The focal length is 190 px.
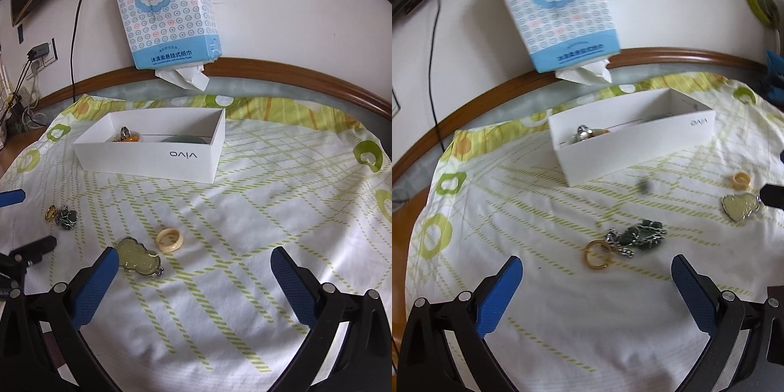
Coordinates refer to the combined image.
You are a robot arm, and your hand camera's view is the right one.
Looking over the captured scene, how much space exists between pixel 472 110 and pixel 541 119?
0.493 feet

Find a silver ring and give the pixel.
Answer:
[582, 132]

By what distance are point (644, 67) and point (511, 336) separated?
1.595 feet

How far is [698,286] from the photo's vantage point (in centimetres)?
7.0

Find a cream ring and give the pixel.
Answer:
(740, 181)

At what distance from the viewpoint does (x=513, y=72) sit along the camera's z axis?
0.295m

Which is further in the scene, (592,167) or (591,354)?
(592,167)

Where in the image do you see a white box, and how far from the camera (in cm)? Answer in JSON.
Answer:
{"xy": [635, 154], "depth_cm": 17.8}

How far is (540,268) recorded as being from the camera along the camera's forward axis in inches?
5.30

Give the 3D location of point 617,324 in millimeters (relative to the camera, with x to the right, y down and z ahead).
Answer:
(17, 78, 93)

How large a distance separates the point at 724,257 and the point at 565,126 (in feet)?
0.745

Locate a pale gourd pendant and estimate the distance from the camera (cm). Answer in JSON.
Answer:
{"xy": [739, 205], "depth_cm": 12.3}

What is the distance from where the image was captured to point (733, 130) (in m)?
0.198

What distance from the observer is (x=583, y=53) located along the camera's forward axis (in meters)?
0.241

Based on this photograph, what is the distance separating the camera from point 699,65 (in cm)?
31.4

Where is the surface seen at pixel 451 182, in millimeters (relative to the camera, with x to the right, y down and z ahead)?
(-223, -25, 244)

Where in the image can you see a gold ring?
(596, 259)

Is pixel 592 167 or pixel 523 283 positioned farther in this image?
pixel 592 167

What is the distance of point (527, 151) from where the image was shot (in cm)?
25.6

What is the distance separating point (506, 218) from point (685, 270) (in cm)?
16.7

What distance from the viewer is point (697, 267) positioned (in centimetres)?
10.4

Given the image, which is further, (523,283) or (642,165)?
(642,165)
